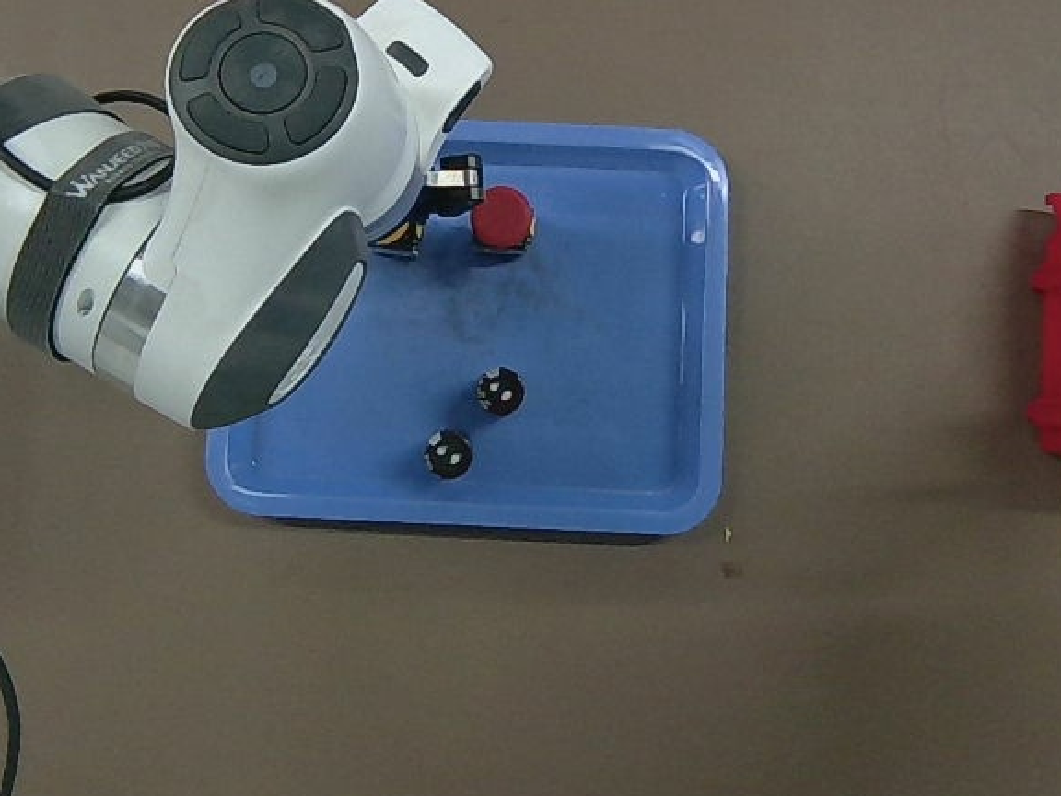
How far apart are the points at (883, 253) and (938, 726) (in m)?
0.311
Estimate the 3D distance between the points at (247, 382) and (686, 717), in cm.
46.6
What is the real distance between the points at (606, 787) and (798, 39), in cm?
51.7
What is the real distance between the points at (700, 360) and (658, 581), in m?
0.150
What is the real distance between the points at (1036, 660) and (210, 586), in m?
0.543
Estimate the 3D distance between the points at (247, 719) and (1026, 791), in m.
0.505
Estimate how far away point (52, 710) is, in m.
0.817
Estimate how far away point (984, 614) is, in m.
0.831
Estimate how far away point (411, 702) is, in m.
0.818
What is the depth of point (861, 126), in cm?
87.3
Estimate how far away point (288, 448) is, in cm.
84.2
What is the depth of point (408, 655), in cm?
82.5
